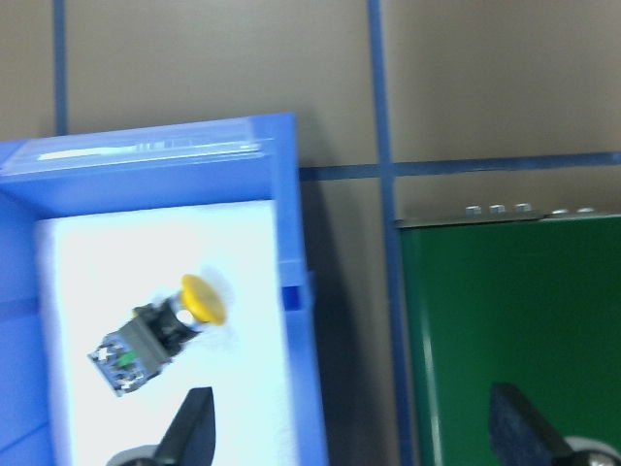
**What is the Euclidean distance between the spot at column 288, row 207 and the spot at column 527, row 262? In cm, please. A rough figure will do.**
14cm

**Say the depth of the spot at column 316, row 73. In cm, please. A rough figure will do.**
33cm

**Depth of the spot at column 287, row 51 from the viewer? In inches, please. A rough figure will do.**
13in

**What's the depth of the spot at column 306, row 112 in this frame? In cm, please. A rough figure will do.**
33cm

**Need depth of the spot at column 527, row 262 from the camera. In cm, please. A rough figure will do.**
25cm

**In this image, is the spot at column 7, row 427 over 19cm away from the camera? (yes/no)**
yes

